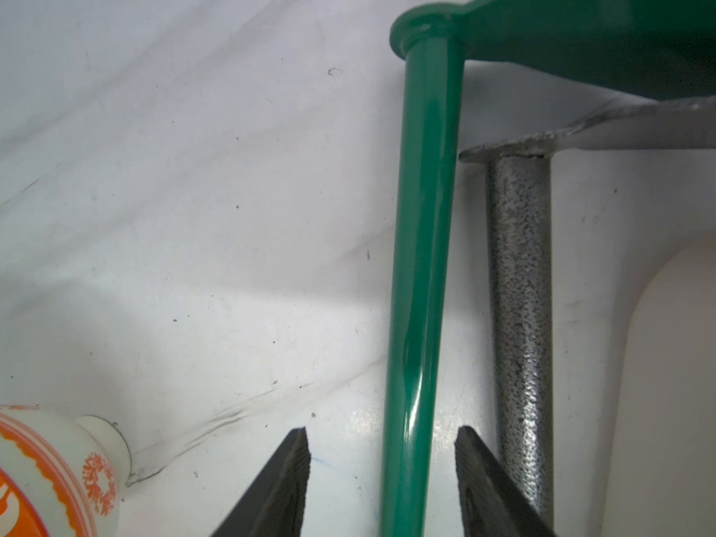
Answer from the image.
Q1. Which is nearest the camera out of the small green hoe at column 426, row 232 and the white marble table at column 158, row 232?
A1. the small green hoe

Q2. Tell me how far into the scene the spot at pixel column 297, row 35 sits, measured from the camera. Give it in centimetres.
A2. around 13.4 cm

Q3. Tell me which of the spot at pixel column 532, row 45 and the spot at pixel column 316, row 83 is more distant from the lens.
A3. the spot at pixel column 316, row 83

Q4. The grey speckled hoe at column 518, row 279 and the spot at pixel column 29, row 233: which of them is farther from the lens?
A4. the spot at pixel column 29, row 233

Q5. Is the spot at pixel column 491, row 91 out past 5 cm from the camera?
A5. yes

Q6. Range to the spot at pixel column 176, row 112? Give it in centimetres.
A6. around 14.8 cm

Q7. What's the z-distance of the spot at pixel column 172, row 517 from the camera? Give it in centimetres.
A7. around 18.1 cm

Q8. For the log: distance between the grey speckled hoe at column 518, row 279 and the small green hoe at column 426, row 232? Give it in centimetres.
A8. around 3.7 cm

